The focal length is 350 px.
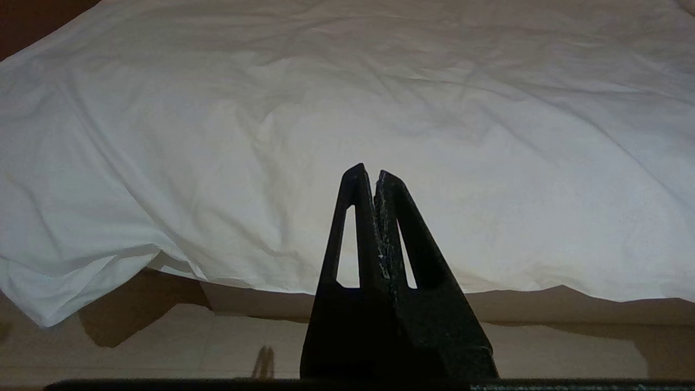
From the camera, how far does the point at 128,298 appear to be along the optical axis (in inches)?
33.63

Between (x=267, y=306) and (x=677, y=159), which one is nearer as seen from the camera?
(x=677, y=159)

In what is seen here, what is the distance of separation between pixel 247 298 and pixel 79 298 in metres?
0.36

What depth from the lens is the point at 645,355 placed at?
77.8cm

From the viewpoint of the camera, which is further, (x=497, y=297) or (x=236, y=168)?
(x=497, y=297)

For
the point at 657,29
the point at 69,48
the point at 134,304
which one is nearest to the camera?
the point at 69,48

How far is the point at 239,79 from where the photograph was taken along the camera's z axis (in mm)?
464

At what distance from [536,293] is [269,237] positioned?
1.916 feet

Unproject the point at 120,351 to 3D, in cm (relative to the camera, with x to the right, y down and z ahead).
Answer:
(-50.7, 33.8, 76.7)

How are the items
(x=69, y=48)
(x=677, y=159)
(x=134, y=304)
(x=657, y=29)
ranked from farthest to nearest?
(x=134, y=304), (x=657, y=29), (x=69, y=48), (x=677, y=159)

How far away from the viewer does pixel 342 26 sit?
608 mm

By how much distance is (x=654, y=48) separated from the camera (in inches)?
23.60

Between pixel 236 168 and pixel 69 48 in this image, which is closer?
pixel 236 168

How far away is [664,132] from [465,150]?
0.26 meters

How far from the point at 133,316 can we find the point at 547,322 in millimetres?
981

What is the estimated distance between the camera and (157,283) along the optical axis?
888 millimetres

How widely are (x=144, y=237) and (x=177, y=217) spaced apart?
0.189ft

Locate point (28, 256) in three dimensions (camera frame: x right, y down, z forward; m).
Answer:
(-0.400, 0.073, 0.432)

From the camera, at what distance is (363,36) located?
22.62 inches

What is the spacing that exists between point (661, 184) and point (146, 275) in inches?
41.22

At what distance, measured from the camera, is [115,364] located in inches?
29.41

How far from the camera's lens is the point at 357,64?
49.3 cm

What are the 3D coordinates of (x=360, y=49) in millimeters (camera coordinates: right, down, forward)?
(17, -228, 534)
